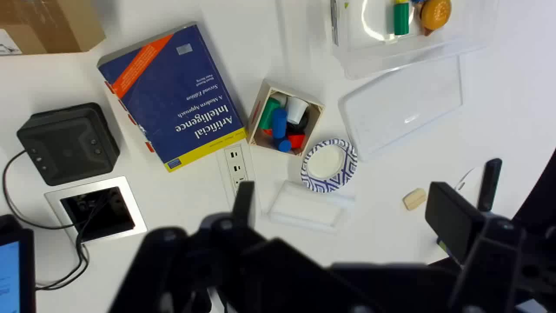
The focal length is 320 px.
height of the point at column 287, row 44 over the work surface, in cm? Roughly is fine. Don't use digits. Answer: Zero centimetres
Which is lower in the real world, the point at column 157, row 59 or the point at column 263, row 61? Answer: The point at column 263, row 61
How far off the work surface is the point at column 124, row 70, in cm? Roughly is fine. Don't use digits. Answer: Five centimetres
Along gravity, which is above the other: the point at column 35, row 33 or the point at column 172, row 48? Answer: The point at column 35, row 33
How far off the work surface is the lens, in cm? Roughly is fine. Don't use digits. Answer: Sixty-six centimetres
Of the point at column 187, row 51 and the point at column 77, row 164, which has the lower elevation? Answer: The point at column 187, row 51
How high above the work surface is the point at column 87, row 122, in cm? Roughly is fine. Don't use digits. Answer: Seven centimetres
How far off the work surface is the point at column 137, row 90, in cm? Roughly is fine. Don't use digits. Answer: Five centimetres
